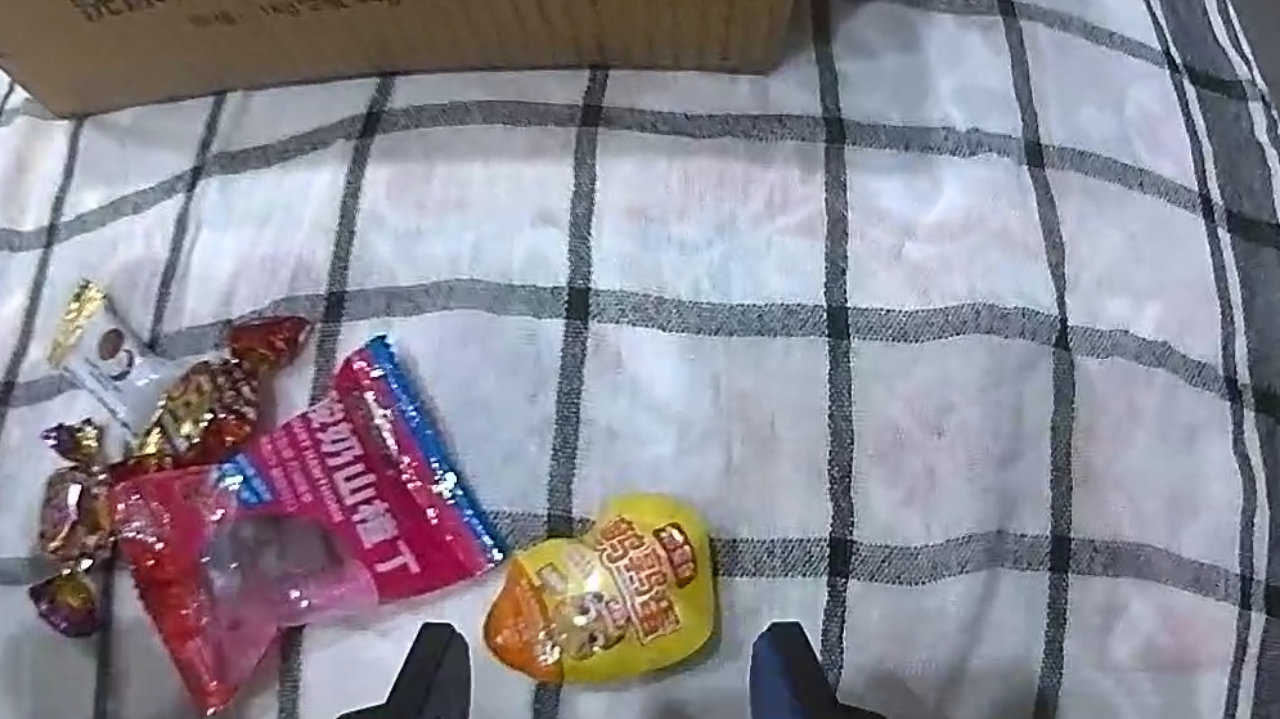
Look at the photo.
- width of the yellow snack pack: 4.5 centimeters
